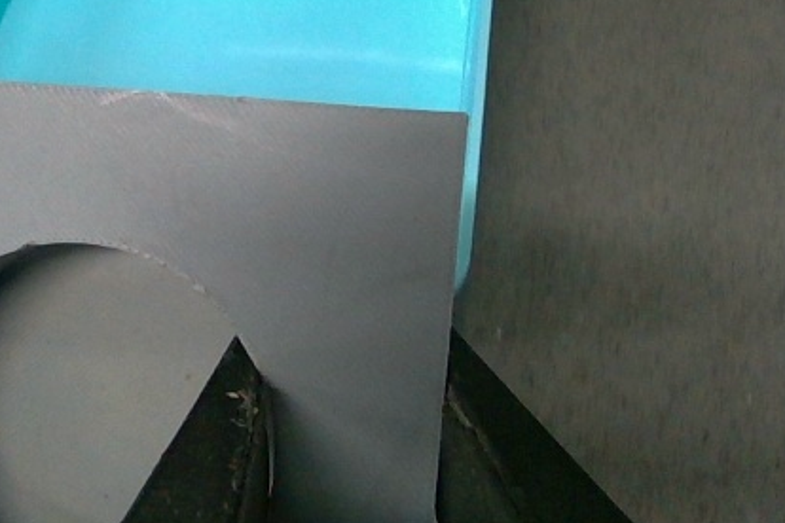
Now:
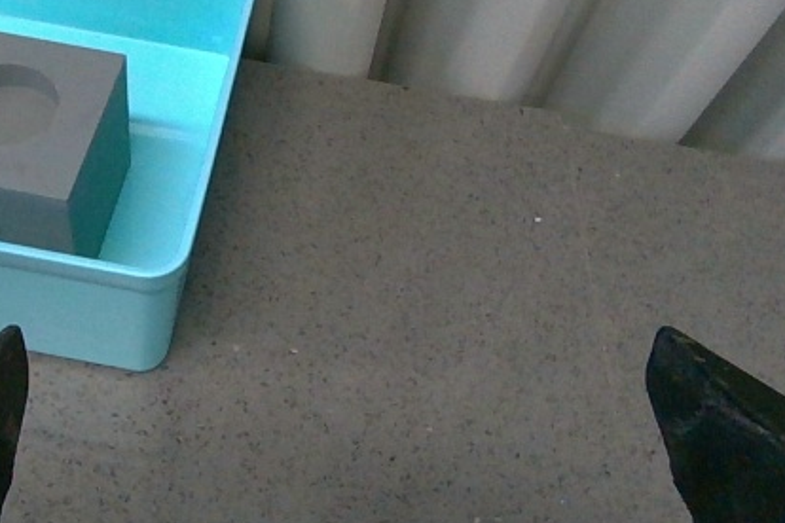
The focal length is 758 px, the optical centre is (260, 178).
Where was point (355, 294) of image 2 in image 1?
[640, 247]
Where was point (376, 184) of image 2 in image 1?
[653, 112]
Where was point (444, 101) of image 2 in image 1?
out of view
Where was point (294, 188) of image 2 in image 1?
[556, 128]
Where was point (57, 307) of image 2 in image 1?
hidden
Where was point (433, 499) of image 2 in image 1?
[756, 480]
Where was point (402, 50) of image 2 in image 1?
out of view
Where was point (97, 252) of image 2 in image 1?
hidden
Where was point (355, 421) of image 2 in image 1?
[654, 393]
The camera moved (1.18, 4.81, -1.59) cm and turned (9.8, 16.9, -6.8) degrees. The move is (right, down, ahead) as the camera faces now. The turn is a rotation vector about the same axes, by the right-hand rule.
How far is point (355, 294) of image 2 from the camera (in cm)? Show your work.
In image 1: (640, 247)
Lens distortion: small
Without the rotation = (640, 247) rotated by (-9.8, -16.9, 6.8) degrees = (380, 398)
Shift in y = 398 - 294 = 104 px
Pixels from centre = 398 - 178 = 220 px
Depth = (focal length * move down - pixels from centre * move ahead) / shift = (758 * 4.81 - 220 * (-1.59)) / 104 = (3645.98 - (-349.8)) / 104 = 3995.78 / 104 = 38.4 cm
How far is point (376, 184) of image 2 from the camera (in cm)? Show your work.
In image 1: (653, 112)
Lens distortion: small
Without the rotation = (653, 112) rotated by (-9.8, -16.9, 6.8) degrees = (399, 273)
Shift in y = 273 - 184 = 89 px
Pixels from centre = 273 - 178 = 95 px
Depth = (focal length * move down - pixels from centre * move ahead) / shift = (758 * 4.81 - 95 * (-1.59)) / 89 = (3645.98 - (-151.05)) / 89 = 3797.03 / 89 = 42.7 cm
